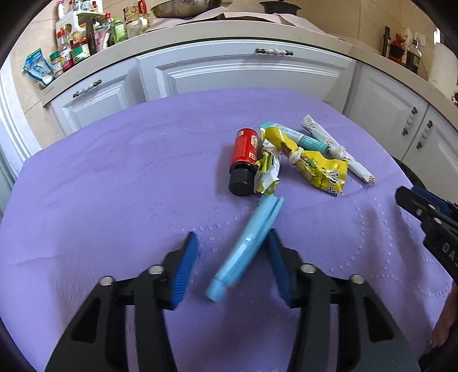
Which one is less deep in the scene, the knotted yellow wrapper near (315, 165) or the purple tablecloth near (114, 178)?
The nearer one is the knotted yellow wrapper.

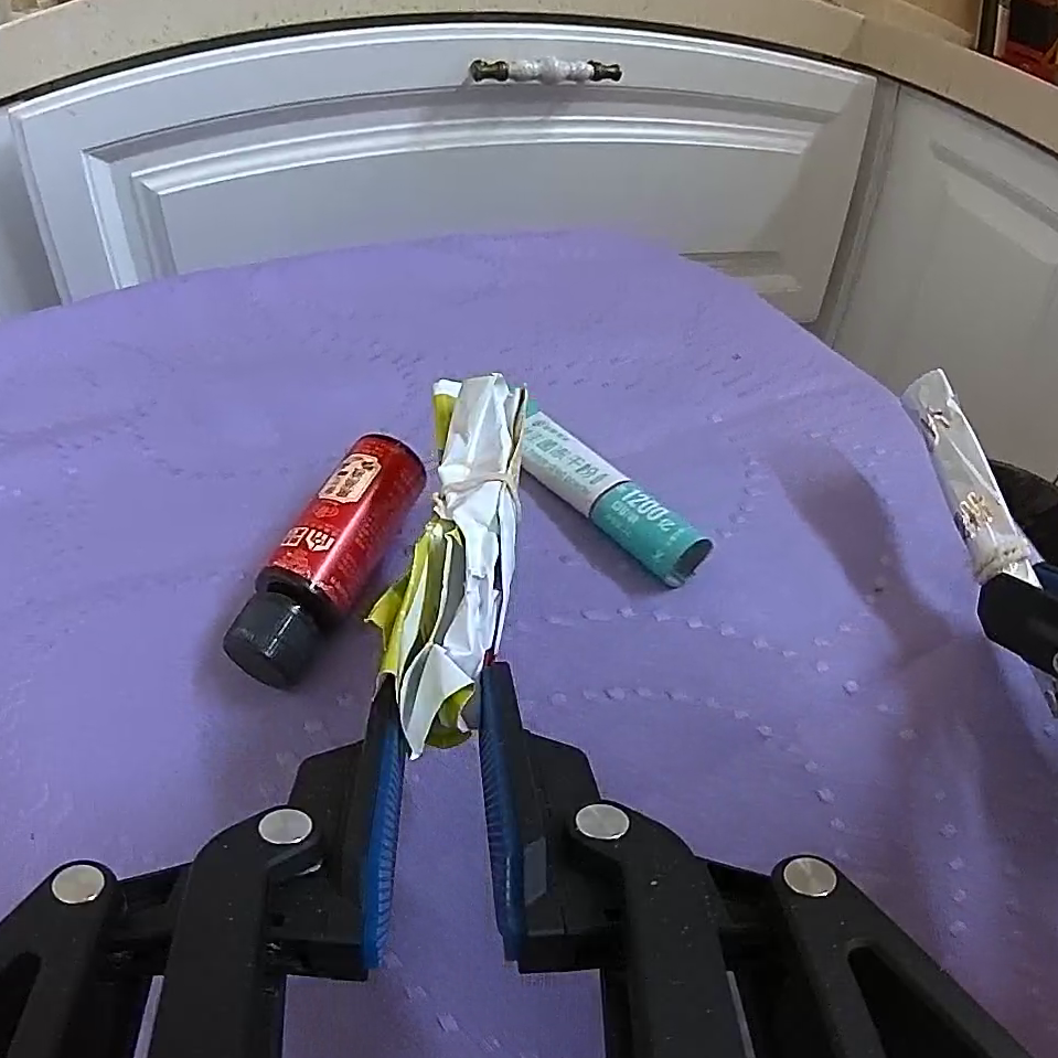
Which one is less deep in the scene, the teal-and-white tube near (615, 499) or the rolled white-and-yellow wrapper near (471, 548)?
The nearer one is the rolled white-and-yellow wrapper.

